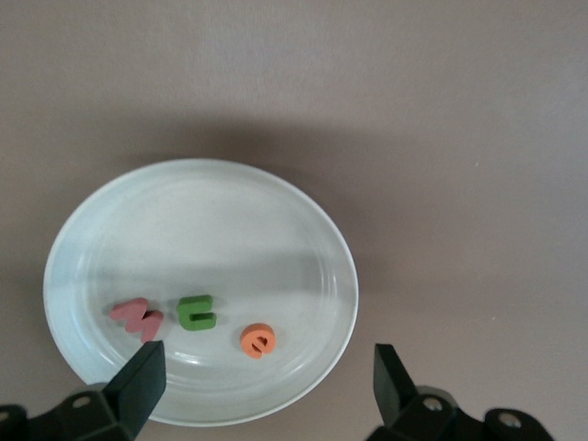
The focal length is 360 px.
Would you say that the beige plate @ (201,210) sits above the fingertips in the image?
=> yes
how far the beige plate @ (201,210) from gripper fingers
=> 0.108m
